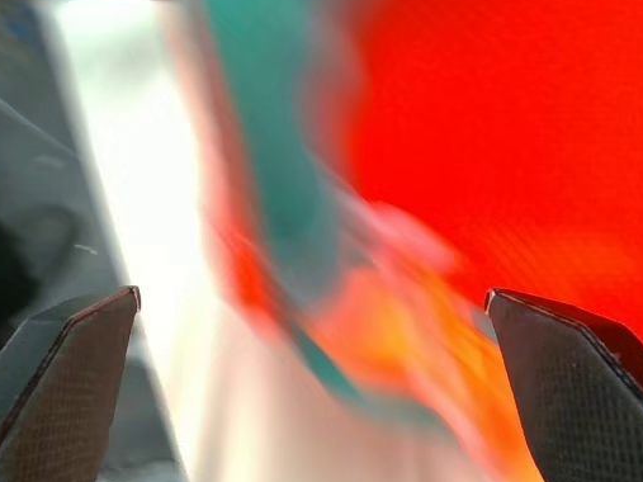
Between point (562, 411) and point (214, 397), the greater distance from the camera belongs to point (214, 397).
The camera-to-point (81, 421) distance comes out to 0.071 m.
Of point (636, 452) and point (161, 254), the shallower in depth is point (636, 452).
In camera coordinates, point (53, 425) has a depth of 0.062 m.
